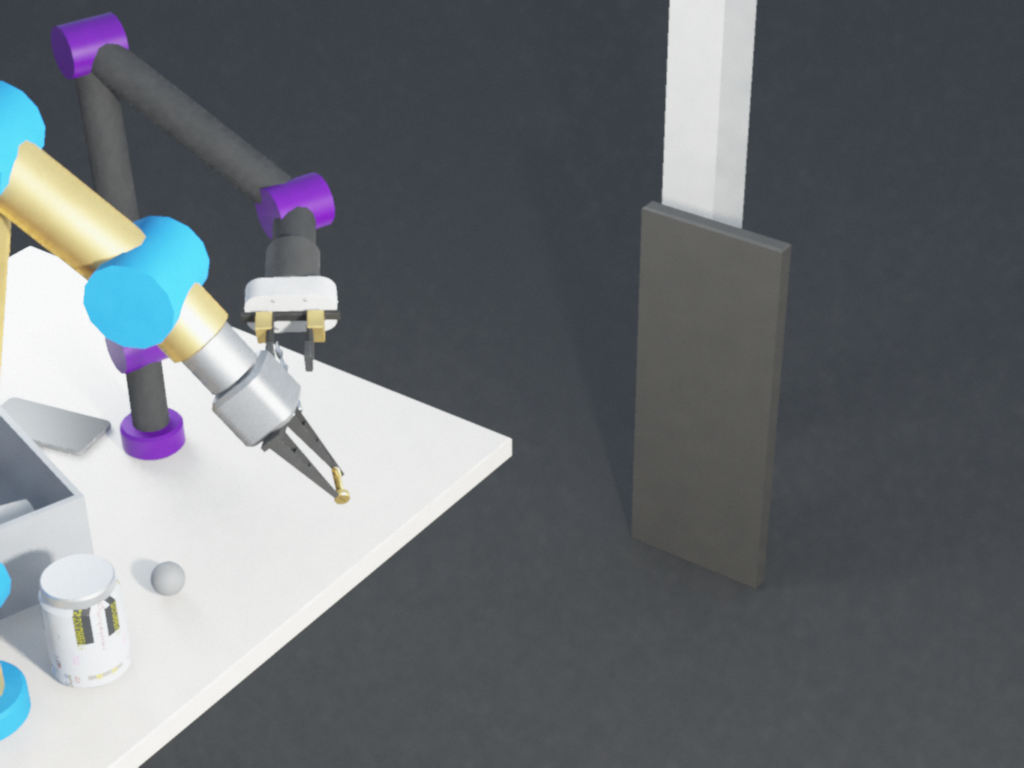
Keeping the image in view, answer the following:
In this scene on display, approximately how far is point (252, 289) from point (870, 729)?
1.638 meters

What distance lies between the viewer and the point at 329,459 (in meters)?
1.768

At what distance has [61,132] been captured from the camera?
5.166 meters

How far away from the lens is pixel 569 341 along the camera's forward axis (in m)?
4.256

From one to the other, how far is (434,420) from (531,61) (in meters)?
3.202

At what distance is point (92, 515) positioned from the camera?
2.322 meters

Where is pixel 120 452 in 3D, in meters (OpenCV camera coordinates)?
(-0.501, 0.088, 2.432)

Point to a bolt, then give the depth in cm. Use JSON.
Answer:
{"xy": [339, 487], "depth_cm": 175.1}

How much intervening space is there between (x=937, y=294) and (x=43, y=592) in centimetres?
285.5

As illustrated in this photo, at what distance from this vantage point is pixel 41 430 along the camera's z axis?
2460 millimetres

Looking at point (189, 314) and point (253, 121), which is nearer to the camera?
point (189, 314)

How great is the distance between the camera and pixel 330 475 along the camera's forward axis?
2.386 meters

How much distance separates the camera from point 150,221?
1688 millimetres

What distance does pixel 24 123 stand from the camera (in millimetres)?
1631

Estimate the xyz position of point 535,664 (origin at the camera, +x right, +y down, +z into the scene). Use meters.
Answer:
(0.042, 0.496, 3.365)

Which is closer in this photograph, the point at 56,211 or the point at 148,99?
the point at 56,211

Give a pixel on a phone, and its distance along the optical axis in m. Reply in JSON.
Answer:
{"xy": [56, 426], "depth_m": 2.468}

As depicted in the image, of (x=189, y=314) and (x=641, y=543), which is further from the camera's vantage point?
(x=641, y=543)

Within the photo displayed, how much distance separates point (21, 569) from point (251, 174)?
51.6cm
